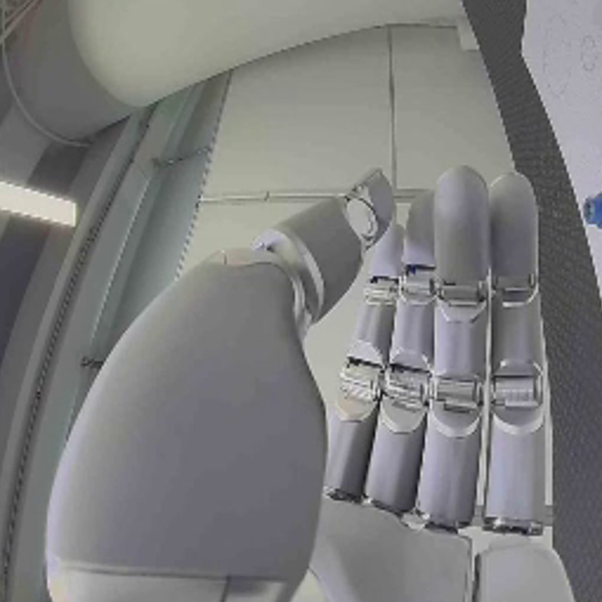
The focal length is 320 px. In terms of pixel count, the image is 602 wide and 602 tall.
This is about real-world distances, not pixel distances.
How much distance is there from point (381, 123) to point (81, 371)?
1.73m

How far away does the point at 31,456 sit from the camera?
1.05 meters

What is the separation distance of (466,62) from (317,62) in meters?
0.77

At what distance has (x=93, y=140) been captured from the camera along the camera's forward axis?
5.574 ft

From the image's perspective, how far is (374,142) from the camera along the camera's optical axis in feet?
4.19

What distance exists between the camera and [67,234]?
4.376 feet

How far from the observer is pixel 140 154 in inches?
73.23

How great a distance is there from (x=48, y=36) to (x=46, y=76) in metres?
0.20

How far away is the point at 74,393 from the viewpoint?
52.86 inches

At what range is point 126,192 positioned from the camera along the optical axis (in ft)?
5.80

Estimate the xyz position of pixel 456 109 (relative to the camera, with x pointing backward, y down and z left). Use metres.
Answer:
(-1.232, -0.677, -0.680)

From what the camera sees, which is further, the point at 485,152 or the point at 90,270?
the point at 90,270

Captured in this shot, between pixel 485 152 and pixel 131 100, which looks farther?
pixel 131 100

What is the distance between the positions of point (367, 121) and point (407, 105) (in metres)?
0.20

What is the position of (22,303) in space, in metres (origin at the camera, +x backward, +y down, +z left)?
(-1.193, -0.003, 1.315)

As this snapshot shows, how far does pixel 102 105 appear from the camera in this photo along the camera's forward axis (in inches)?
57.26

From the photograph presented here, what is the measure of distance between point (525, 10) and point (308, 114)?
4.246ft

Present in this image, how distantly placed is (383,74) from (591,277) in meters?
1.50

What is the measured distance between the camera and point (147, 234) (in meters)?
1.83

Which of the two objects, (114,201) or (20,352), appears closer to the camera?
(20,352)

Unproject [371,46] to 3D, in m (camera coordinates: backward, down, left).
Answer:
(-1.513, -1.099, -0.376)
